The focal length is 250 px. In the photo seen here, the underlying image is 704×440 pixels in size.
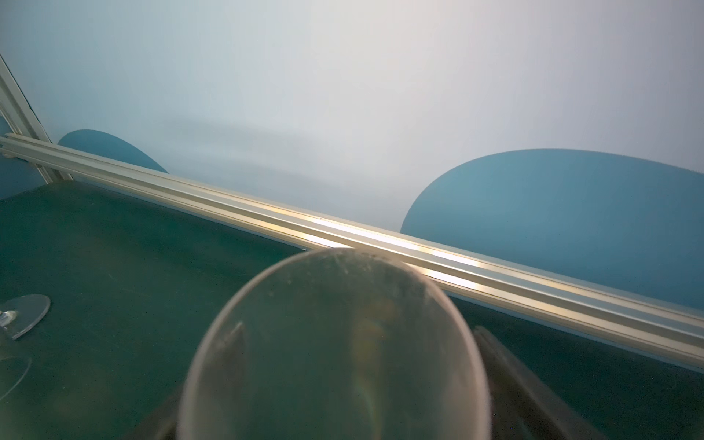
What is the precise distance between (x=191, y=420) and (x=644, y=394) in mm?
377

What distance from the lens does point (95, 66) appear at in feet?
1.259

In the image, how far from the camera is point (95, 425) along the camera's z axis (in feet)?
0.670

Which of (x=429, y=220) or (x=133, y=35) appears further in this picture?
(x=133, y=35)

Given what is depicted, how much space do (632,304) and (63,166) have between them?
80.9 cm

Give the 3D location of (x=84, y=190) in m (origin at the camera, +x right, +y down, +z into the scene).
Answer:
(-0.555, -0.020, 0.506)

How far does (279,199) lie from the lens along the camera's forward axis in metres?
0.368

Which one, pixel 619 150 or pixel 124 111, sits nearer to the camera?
pixel 619 150

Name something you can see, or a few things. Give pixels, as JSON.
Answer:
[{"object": "glass", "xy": [331, 297]}]

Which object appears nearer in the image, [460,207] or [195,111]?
[460,207]

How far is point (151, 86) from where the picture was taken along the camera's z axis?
358mm

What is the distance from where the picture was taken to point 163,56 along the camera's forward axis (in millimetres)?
325

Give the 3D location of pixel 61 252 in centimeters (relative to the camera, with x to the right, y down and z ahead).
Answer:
(-43.0, 7.1, 36.2)

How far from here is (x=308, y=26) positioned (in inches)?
9.63

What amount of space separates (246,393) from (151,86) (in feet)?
1.434

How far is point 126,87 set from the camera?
0.378 meters

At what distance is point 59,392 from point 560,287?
1.529 feet

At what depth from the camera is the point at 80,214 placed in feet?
1.436
